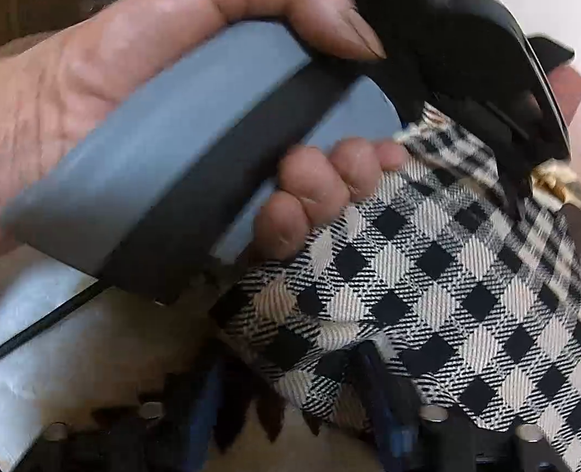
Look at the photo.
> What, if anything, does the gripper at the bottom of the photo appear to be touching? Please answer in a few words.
Black-and-white checked fabric
> Determine whether the checked garment located at <433, 299> is positioned at a distance of less than 7 cm from the camera.
No
> If I'm looking through this camera, how far away is the spot at <381, 372>, in centimetres? Just the number.
8.6
> How far from the checked garment located at <433, 299> is the spot at <315, 433>, in centimetres? Just the number.
6.7
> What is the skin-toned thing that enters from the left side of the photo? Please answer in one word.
Hand
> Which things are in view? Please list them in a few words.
Hand, grey and black device, checked fabric, gripper fingers
